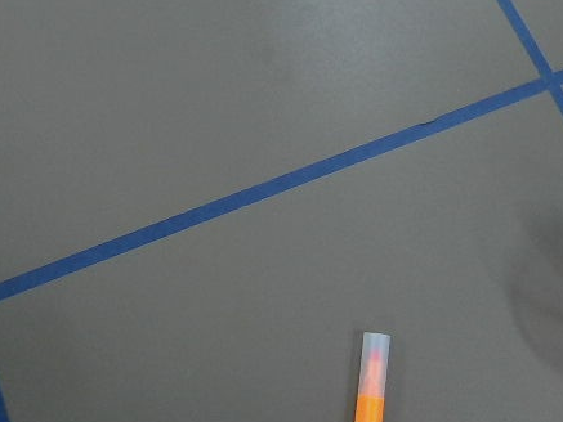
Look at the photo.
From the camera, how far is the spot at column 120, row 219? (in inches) 14.4
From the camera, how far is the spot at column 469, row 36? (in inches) 16.5
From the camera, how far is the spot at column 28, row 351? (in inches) 13.5
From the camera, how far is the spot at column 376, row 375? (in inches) 13.8
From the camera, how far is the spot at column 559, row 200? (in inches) 15.6
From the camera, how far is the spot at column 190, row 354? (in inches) 13.8
